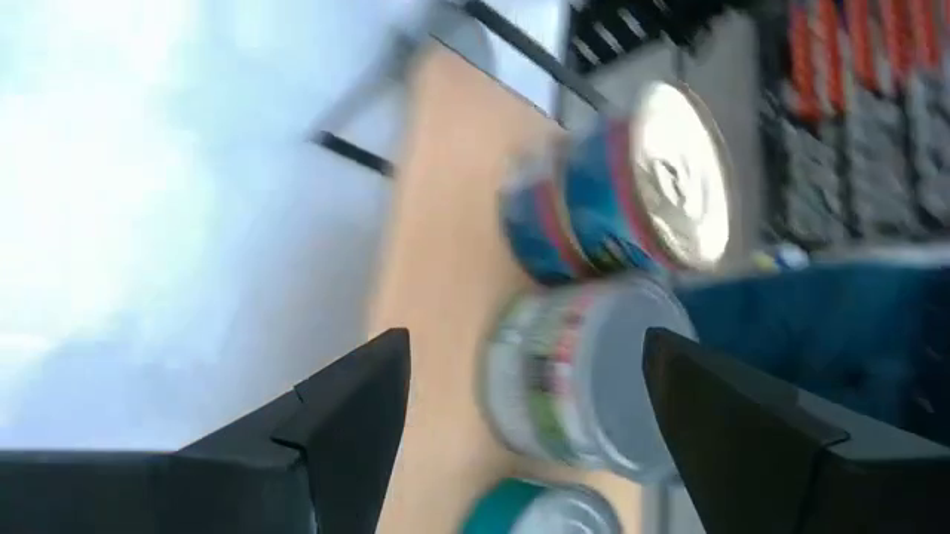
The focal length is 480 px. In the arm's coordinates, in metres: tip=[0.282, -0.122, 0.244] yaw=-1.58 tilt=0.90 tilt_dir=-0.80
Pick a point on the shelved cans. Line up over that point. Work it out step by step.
Shelved cans: pixel (595, 377)
Going straight down, the gripper lands at: (224, 376)
Gap right in the picture ~ 0.070 m
Gap up in the picture ~ -0.003 m
Picture right, in the arm's axes = (cos(yaw), sin(yaw)) = (cos(-1.58), sin(-1.58)) = (-0.009, -1.000)
Picture up, in the arm's axes = (-sin(yaw), cos(yaw)) = (1.000, -0.009)
Move = gap right * picture right + gap up * picture up = 0.070 * (-0.009, -1.000) + (-0.003) * (1.000, -0.009) = (-0.004, -0.070) m
Target = tip + move = (0.282, -0.122) + (-0.004, -0.070) = (0.278, -0.192) m
Distance to move = sqrt((-0.004)**2 + (-0.070)**2) = 0.070 m
Lined up before moving (within 0.02 m)? 0.070 >= 0.02, so no
